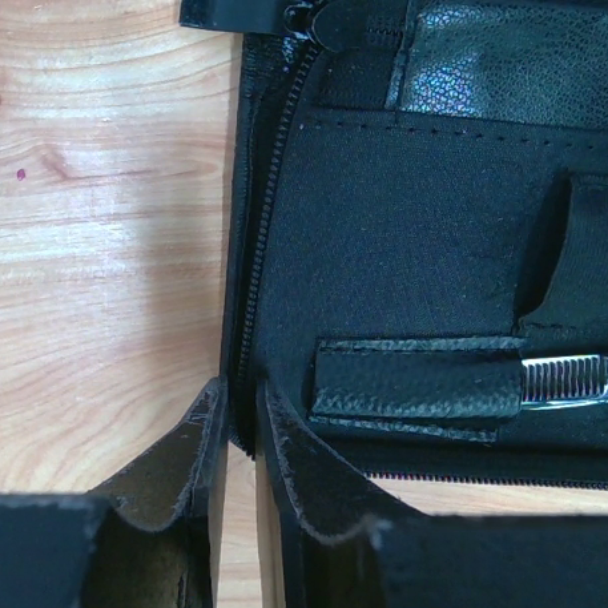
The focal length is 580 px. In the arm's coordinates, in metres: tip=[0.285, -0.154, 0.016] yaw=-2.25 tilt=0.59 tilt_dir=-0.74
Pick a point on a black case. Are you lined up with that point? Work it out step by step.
Black case: at (516, 185)
Going straight down, the gripper lands at: (240, 382)
Error right in the picture ≈ 0.067 m
Error up in the picture ≈ 0.053 m
Picture right, in the arm's axes = (cos(yaw), sin(yaw)) = (cos(-2.25), sin(-2.25)) = (-0.628, -0.778)
Picture up, in the arm's axes = (-sin(yaw), cos(yaw)) = (0.778, -0.628)
Move = error right * picture right + error up * picture up = 0.067 * (-0.628, -0.778) + 0.053 * (0.778, -0.628) = (-0.001, -0.085) m
New position = tip + move = (0.285, -0.154) + (-0.001, -0.085) = (0.284, -0.239) m
Length of the move = sqrt((-0.001)^2 + (-0.085)^2) = 0.085 m
Lined up (within 0.02 m)? 0.085 >= 0.02, so no
